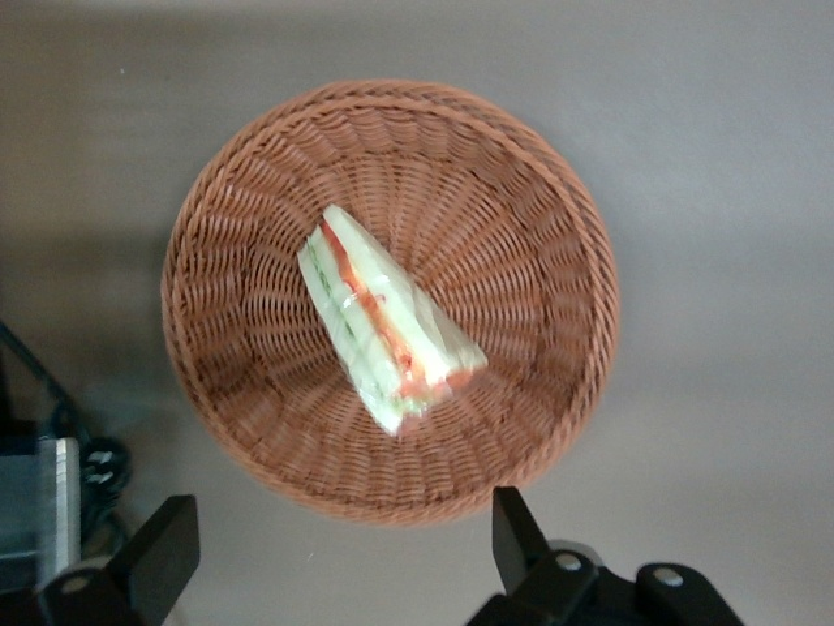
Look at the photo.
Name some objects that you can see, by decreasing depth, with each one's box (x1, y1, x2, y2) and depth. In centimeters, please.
- brown wicker basket: [162, 81, 618, 524], 34.7 cm
- wrapped sandwich: [298, 205, 487, 436], 25.9 cm

